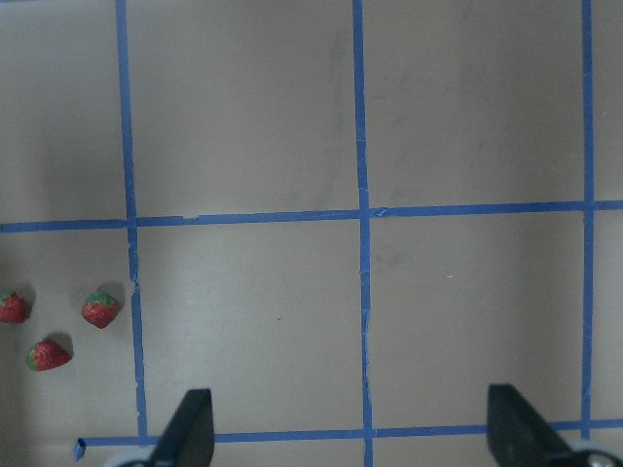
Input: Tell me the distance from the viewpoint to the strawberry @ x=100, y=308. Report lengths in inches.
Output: 17.7
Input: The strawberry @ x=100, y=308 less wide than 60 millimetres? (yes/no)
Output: Yes.
